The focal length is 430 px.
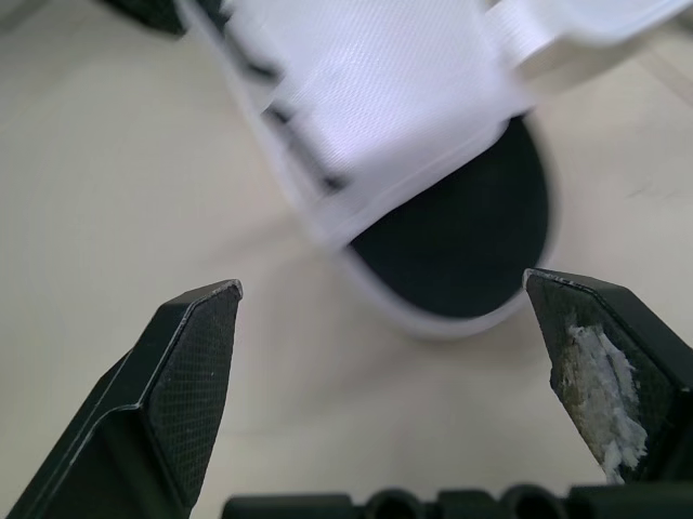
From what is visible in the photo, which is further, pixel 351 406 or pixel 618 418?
pixel 351 406

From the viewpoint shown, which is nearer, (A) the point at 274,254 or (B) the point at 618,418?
(B) the point at 618,418

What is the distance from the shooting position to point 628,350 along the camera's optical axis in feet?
0.218

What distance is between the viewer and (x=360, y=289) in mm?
143

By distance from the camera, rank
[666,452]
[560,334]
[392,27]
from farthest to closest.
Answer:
1. [392,27]
2. [560,334]
3. [666,452]

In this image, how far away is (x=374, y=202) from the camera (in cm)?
13.9

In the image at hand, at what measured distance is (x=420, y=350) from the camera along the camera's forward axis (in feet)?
0.444

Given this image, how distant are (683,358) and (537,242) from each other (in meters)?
0.090

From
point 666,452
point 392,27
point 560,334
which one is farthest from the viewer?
point 392,27

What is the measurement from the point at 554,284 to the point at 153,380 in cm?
7.9

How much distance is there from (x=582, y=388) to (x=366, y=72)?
0.101 metres

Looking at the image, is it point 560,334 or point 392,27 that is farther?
point 392,27

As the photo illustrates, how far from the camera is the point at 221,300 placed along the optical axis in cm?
9.0

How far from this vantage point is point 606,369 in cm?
7.2

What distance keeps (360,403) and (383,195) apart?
0.067 metres

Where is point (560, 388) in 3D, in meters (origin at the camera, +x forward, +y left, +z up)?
(0.089, -0.045, -0.027)

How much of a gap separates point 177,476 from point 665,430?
2.91 inches

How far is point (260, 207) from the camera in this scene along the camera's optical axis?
6.12 inches

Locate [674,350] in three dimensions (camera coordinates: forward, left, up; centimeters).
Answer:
(6.3, -4.9, -1.3)

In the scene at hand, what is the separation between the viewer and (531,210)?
152 millimetres

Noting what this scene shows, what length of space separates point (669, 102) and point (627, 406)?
180mm

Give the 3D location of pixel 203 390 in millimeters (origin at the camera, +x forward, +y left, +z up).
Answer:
(76, 27, -23)

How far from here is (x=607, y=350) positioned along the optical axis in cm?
7.1
